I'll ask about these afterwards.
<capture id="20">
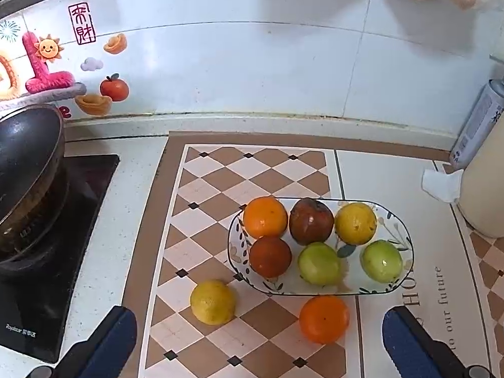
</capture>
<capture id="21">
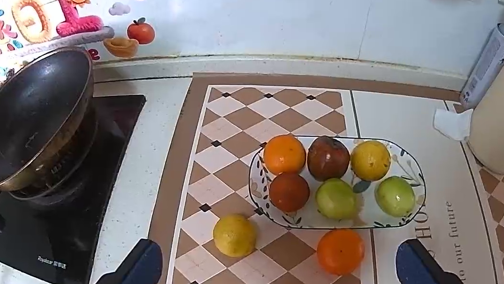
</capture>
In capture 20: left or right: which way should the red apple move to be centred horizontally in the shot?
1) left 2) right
2)
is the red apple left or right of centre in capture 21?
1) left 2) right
1)
